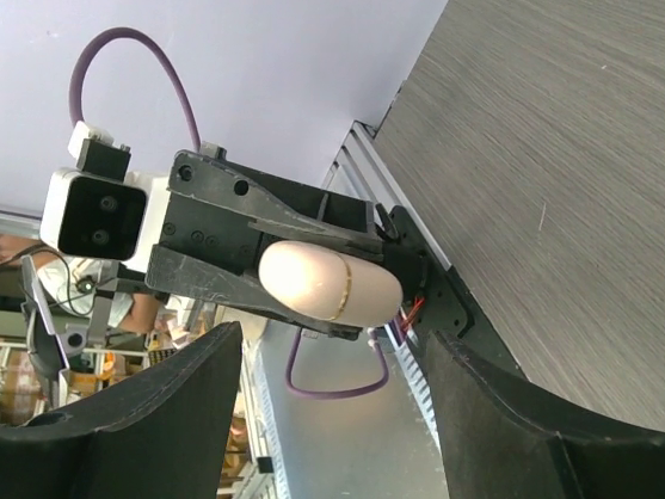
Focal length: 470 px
the case grasp width:
2.3 centimetres
the case end-to-end length:
5.2 centimetres
depth to the case:
15.0 centimetres
